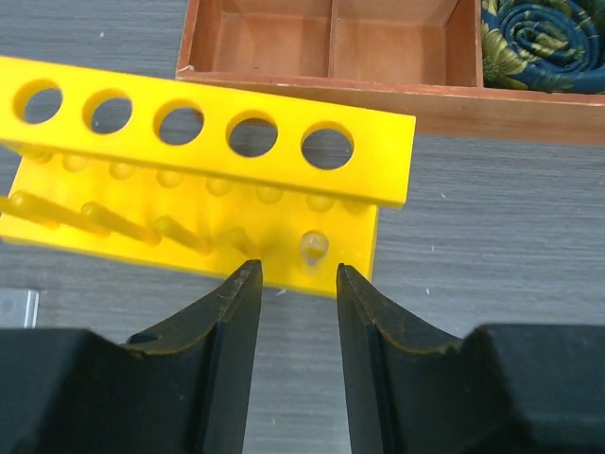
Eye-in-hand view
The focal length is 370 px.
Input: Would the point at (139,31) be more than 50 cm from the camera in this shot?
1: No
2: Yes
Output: 1
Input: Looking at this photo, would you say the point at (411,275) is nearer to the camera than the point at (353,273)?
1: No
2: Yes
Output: 1
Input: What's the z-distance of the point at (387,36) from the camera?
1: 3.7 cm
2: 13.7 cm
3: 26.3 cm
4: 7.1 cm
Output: 3
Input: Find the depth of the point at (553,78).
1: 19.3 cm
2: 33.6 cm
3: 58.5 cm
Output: 1
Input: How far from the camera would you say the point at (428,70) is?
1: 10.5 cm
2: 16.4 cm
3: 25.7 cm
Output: 3
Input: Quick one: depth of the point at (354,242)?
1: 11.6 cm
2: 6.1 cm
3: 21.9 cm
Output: 3
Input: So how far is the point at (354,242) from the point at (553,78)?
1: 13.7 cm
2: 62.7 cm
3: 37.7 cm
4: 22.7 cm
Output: 1
